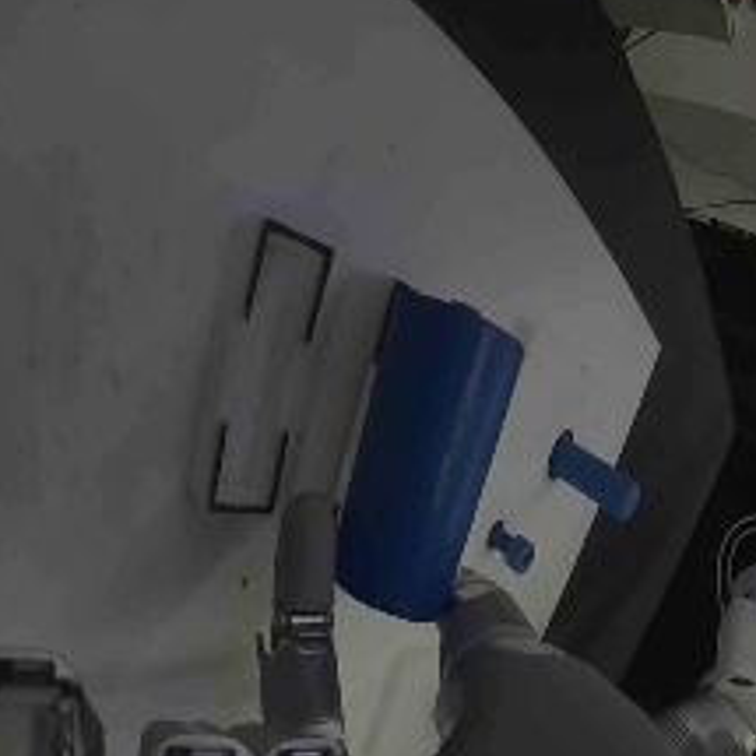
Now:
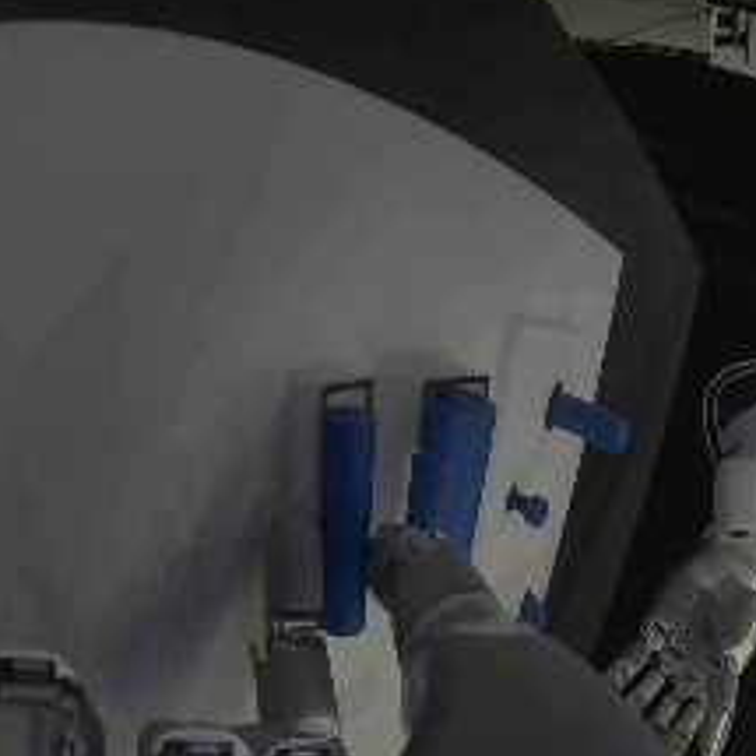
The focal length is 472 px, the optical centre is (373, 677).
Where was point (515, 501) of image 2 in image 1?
[497, 537]
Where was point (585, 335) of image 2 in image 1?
[608, 405]
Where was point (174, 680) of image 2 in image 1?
[3, 523]
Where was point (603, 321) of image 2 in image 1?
[629, 405]
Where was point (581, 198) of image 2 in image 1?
[627, 253]
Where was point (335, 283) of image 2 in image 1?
[316, 147]
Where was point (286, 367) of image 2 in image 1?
[232, 205]
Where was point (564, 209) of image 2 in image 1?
[606, 249]
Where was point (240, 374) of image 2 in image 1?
[172, 183]
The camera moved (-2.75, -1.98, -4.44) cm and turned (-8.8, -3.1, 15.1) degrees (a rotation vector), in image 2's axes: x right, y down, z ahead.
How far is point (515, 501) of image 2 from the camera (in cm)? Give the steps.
Match in image 1: (497, 537)
Lens distortion: too large to triangulate
Estimated depth ~ 23.4 cm
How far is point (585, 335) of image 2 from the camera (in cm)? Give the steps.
Match in image 1: (608, 405)
Lens distortion: too large to triangulate
Estimated depth ~ 24.7 cm
